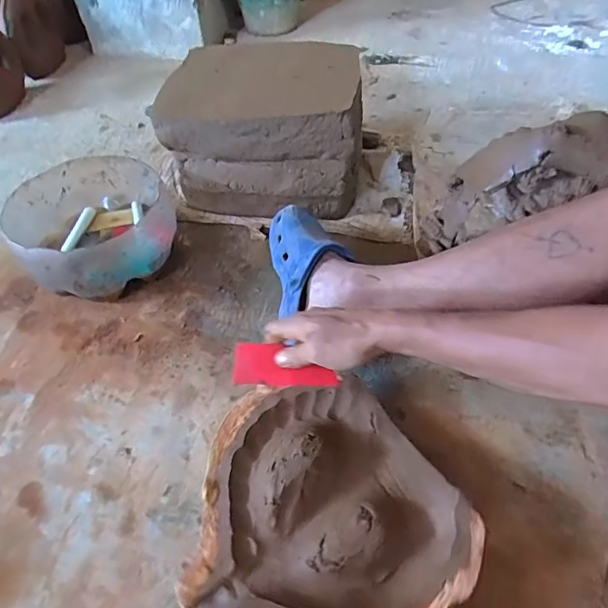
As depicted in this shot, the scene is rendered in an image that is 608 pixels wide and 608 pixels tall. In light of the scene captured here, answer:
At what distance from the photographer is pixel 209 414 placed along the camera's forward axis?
57.5cm

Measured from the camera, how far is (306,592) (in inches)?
16.39

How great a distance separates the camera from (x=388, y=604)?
412 mm

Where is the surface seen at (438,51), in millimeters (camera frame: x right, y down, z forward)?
(372, -700, 1242)

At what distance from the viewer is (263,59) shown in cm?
69.6

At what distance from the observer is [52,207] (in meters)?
0.750

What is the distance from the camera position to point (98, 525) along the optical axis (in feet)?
1.619

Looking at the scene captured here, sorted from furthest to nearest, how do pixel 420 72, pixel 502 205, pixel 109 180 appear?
pixel 420 72
pixel 109 180
pixel 502 205

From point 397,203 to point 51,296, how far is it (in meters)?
0.605

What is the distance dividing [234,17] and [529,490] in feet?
4.804

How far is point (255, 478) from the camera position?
465 mm

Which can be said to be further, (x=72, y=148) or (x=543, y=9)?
(x=543, y=9)

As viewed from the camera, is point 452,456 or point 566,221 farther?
point 452,456

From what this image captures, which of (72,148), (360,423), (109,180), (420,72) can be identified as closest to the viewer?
(360,423)

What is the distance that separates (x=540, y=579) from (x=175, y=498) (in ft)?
1.280

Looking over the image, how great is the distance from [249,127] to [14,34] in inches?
37.05

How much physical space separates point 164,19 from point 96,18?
20.1cm

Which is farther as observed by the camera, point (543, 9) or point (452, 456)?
point (543, 9)

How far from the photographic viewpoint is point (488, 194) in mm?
638

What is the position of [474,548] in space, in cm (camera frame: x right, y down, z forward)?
(15.8, 22.7, 41.7)

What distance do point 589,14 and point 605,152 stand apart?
1105 mm

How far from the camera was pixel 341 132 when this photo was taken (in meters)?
0.653

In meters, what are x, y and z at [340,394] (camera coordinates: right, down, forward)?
(0.042, 0.104, 0.516)
